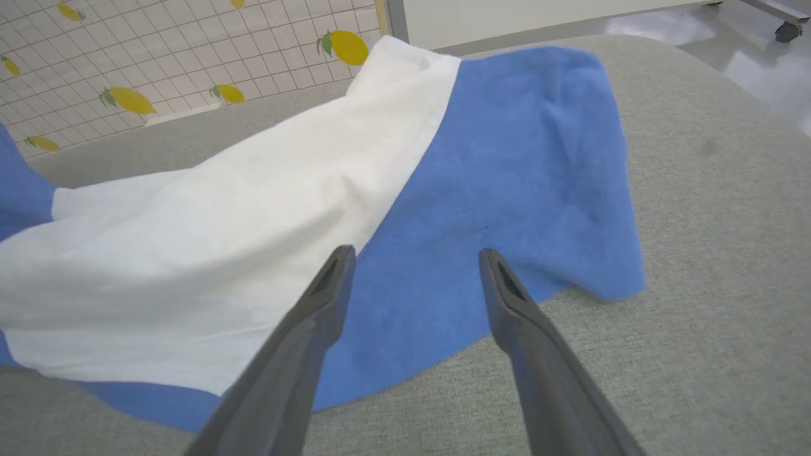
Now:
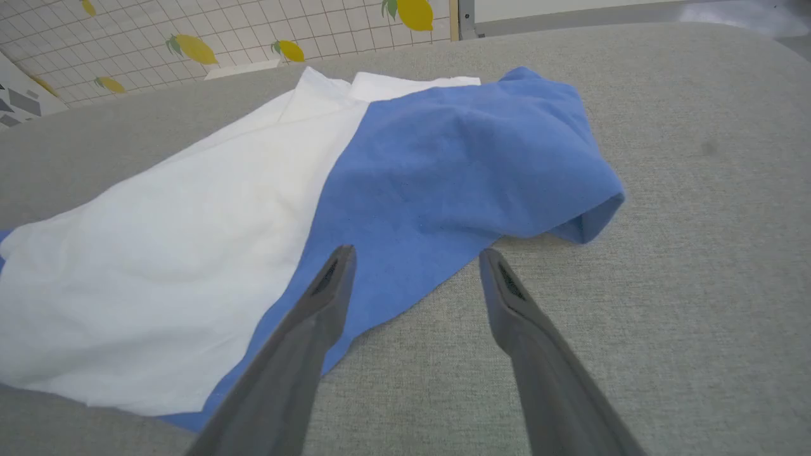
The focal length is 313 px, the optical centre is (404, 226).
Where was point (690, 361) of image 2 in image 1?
[601, 378]
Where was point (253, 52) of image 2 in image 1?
[192, 98]
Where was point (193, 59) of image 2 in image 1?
[129, 110]
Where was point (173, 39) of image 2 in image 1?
[107, 92]
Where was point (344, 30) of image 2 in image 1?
[282, 70]
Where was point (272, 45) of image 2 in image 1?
[211, 90]
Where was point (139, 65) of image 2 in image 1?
[72, 121]
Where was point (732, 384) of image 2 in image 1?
[647, 396]
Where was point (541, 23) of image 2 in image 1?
[473, 50]
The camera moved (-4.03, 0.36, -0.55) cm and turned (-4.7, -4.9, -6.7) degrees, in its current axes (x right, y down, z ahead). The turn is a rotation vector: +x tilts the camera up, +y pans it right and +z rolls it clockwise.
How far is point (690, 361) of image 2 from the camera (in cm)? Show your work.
Match in image 1: (601, 378)
Lens distortion: too large to triangulate
Depth ≈ 13.4 cm
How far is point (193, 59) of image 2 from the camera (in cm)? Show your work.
Match in image 1: (129, 110)
Lens distortion: too large to triangulate
Depth ≈ 84.7 cm
